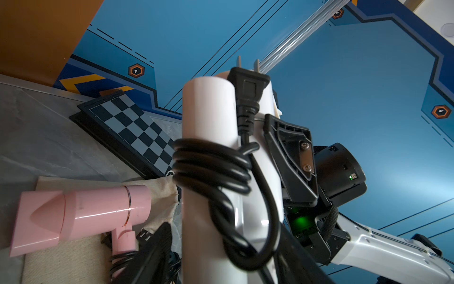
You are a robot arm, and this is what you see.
Operator: How far is the beige cloth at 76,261 from the end of the gripper fingers, in millimetres?
Robot: Around 274mm.
Operator: How far ahead of the fingertips is the pink hair dryer, measured along the gripper's pointing direction, in millimetres?
Robot: Around 78mm.
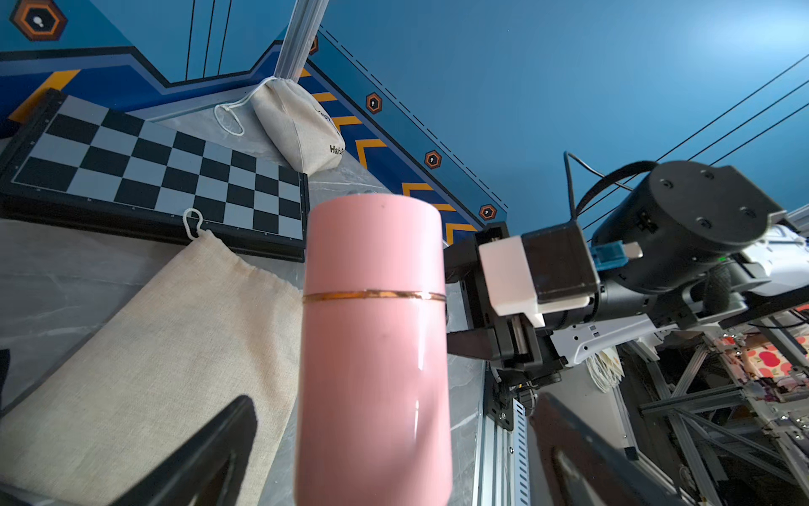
Operator: How far is the chessboard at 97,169 from the end of the gripper fingers, in millimetres?
Robot: Around 429mm.
Operator: How far ahead of the fingertips is the beige cloth bag at 200,341, measured along the gripper's pointing direction, in millimetres?
Robot: Around 183mm.
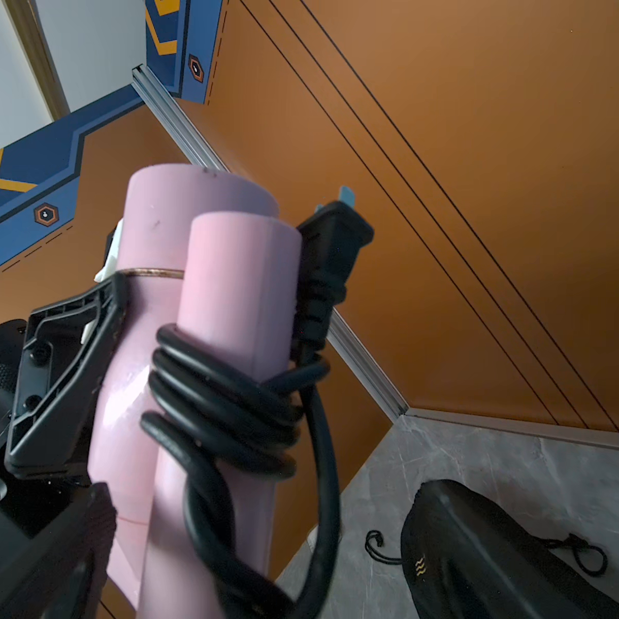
Operator: How far is the black drawstring bag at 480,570 from the end of the gripper fingers, in millimetres?
Robot: Around 50mm.
